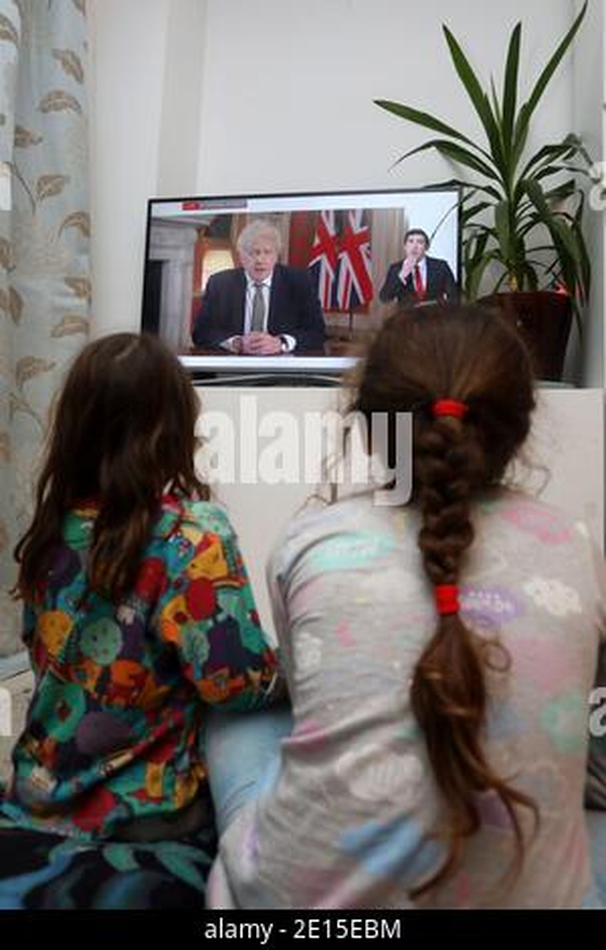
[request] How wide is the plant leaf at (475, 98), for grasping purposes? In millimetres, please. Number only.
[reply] 35
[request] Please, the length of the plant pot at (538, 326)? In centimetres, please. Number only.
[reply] 20.0
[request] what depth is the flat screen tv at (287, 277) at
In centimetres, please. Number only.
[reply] 241.2
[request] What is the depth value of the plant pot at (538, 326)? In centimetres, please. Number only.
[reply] 223.1
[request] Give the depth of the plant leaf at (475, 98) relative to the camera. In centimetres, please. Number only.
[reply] 231.4
